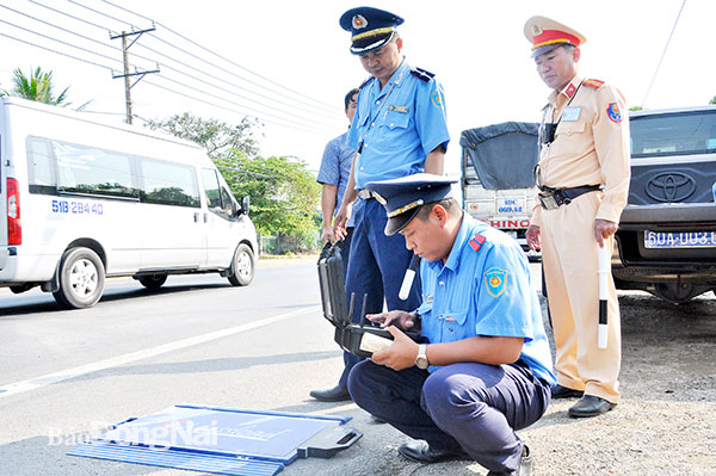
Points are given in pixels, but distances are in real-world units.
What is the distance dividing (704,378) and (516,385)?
6.71ft

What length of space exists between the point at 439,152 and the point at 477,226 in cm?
89

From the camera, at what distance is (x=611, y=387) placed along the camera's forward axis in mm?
3238

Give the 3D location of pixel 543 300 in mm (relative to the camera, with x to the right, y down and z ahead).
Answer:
(2205, 737, 7676)

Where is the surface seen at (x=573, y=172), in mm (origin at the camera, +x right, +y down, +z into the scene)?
(1183, -360, 3547)

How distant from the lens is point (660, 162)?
5.27 meters

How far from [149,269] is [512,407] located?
27.7ft

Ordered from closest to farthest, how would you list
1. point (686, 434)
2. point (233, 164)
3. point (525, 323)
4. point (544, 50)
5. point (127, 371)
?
point (525, 323) < point (686, 434) < point (544, 50) < point (127, 371) < point (233, 164)

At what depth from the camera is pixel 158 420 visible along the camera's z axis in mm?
3266

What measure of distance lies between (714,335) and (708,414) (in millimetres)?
2499

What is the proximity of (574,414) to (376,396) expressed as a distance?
118 centimetres

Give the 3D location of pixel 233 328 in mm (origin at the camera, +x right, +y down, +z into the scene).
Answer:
(-1276, 928, 6609)

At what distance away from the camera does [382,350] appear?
2332mm

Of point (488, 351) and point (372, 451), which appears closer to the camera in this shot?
point (488, 351)

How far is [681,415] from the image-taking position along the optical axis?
307 centimetres

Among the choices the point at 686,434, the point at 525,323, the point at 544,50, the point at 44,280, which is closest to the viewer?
the point at 525,323

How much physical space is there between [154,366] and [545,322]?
357cm

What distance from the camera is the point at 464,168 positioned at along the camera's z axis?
16.3 m

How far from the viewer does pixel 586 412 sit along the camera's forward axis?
10.2ft

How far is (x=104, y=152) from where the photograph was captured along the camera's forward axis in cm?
916

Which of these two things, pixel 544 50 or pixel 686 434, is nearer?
pixel 686 434

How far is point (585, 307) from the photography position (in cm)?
342

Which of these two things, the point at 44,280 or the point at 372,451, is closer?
the point at 372,451
